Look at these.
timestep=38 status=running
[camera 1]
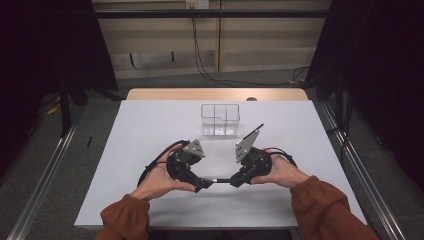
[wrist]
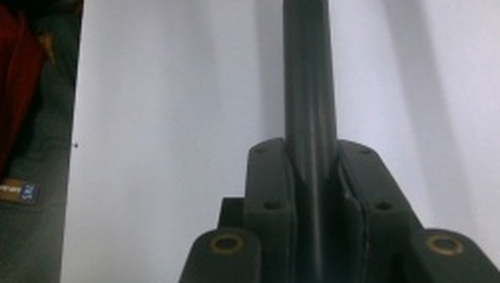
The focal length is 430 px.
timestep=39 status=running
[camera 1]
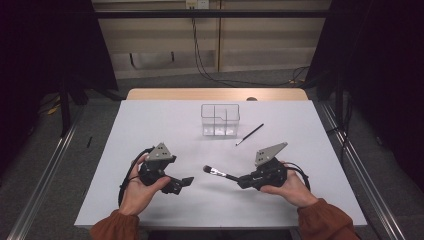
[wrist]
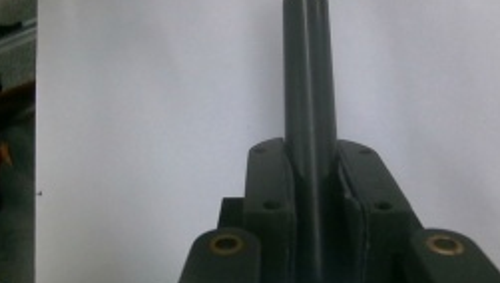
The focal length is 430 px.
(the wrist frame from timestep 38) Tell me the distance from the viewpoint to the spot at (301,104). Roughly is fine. I'd say 9 centimeters.
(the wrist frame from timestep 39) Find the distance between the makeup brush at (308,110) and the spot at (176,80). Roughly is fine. Approximately 12 centimeters.
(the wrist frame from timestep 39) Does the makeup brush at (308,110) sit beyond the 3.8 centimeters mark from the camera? Yes
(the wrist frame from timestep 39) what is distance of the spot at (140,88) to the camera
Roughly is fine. Around 20 centimeters.
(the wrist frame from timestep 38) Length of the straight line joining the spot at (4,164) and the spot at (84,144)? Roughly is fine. They're about 11 centimeters apart.
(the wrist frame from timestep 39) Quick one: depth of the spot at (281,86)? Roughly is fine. The depth is 18 centimeters.
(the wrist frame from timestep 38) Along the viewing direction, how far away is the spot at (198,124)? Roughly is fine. 18 centimeters or so.
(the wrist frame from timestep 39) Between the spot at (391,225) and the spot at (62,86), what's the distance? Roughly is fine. Just about 18 centimeters.
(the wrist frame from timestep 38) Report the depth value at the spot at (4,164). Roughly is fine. Roughly 26 centimeters.
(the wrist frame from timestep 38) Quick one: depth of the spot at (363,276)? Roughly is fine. Somewhere near 7 centimeters.
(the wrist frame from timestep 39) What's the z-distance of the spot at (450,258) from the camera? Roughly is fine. Estimated at 6 centimeters.
